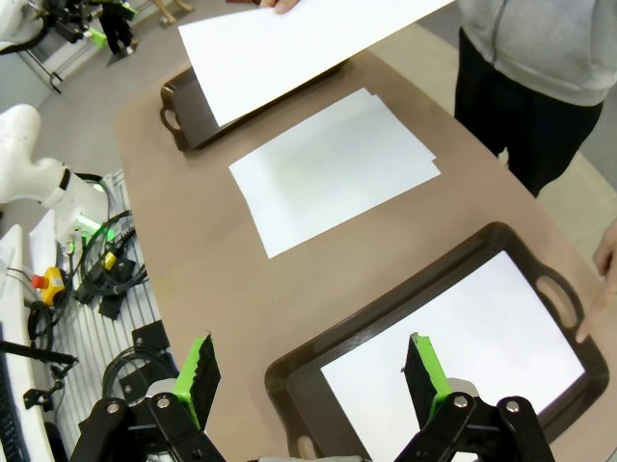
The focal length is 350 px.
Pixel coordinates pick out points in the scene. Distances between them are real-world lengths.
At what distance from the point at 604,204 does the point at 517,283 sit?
1301 mm

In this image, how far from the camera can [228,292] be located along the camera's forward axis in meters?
0.52

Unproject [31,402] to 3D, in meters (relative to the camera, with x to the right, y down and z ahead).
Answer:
(-0.680, 0.392, 0.574)

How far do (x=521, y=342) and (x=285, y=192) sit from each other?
41.8 cm

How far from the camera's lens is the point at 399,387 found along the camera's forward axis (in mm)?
401

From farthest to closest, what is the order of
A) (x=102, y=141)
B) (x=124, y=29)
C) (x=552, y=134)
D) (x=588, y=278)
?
(x=124, y=29) → (x=102, y=141) → (x=552, y=134) → (x=588, y=278)

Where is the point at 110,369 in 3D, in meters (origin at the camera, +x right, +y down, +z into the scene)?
(-0.430, 0.273, 0.620)

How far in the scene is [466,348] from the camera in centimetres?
39.9

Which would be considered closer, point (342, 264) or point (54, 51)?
point (342, 264)

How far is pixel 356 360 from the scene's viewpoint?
1.406ft

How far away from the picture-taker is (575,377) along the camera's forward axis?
340mm

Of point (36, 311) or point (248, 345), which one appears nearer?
point (248, 345)

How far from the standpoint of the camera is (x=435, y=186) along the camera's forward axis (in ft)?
1.65

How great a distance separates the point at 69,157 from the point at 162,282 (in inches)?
100.25

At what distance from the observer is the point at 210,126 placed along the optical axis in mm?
661

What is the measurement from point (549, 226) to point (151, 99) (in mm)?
906

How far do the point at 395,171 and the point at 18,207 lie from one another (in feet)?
10.53

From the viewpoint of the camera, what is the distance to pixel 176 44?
254.1cm

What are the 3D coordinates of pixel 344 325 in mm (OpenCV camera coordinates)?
(41, 110, 440)

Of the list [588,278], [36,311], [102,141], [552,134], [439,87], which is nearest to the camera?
[588,278]

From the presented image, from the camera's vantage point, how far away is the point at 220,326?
0.50 meters

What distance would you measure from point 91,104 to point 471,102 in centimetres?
318.9

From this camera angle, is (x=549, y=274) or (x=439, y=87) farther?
(x=439, y=87)
